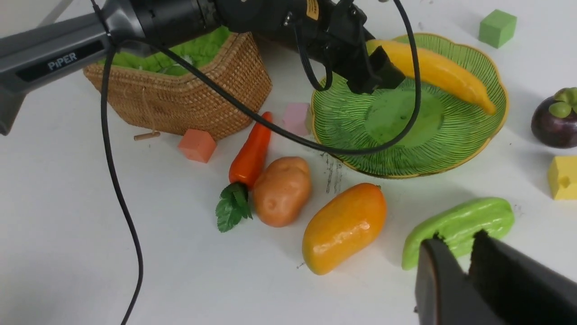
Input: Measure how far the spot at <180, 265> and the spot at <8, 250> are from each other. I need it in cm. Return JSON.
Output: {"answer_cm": 30.5}
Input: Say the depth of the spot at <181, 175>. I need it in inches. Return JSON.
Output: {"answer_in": 24.2}
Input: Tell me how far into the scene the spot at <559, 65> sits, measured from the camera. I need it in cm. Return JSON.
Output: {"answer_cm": 55.8}
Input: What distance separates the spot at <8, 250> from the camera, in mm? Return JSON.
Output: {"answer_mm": 624}
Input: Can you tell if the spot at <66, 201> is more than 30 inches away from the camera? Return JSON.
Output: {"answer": false}
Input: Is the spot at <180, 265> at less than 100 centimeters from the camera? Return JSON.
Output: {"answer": true}
